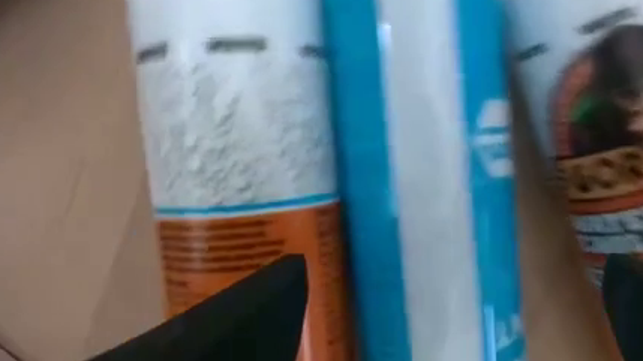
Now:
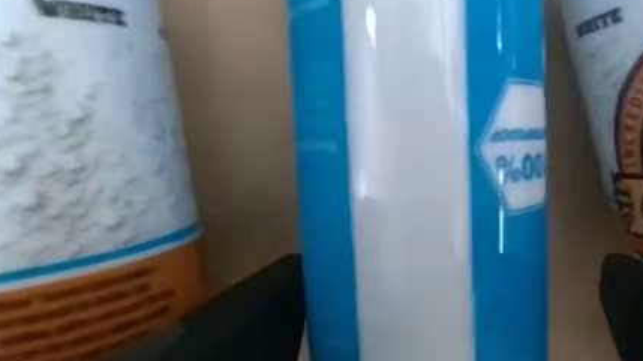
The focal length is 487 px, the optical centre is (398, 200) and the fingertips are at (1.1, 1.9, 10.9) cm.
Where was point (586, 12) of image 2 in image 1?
[523, 47]
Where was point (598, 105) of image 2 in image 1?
[538, 109]
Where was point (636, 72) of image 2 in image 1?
[560, 85]
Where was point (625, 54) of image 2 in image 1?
[551, 74]
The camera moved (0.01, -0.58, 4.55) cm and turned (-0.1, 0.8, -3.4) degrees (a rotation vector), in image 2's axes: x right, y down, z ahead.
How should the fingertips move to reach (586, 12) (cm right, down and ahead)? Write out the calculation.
In image 1: (523, 47)
Lens distortion: small
Without the rotation = (523, 47) rotated by (0.1, -0.8, 3.4) degrees = (525, 54)
Shift in x = 525 - 586 = -61 px
Pixels from centre = 525 - 398 = 127 px
Depth = (focal length · move right - pixels from centre · move ahead) / shift = (487 · 0.01 - 127 · 4.55) / (-61) = (4.87 - 577.85) / (-61) = -572.98 / (-61) = 9.4 cm
Right of the camera = (x - centre x) · depth / focal length = (586 - 398) · 9.4 / 487 = 3.6 cm
Down from the camera = (y - centre y) · depth / focal length = (12 - 200) · 9.4 / 487 = -3.6 cm
Offset = (right, down, depth) - fingertips = (3.6, -3.6, 9.4) - (1.1, 1.9, 10.9) = (2.5, -5.5, -1.5) cm
Is that point where the fingertips would close? no
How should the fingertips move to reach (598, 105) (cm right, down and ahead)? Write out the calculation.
In image 1: (538, 109)
Lens distortion: small
Without the rotation = (538, 109) rotated by (0.1, -0.8, 3.4) degrees = (536, 117)
Shift in x = 536 - 598 = -62 px
Pixels from centre = 536 - 398 = 138 px
Depth = (focal length · move right - pixels from centre · move ahead) / shift = (487 · 0.01 - 138 · 4.55) / (-62) = (4.87 - 627.9) / (-62) = -623.03 / (-62) = 10.0 cm
Right of the camera = (x - centre x) · depth / focal length = (598 - 398) · 10.0 / 487 = 4.1 cm
Down from the camera = (y - centre y) · depth / focal length = (105 - 200) · 10.0 / 487 = -2.0 cm
Offset = (right, down, depth) - fingertips = (4.1, -2.0, 10.0) - (1.1, 1.9, 10.9) = (3.0, -3.9, -0.9) cm
Is that point where the fingertips would close? no
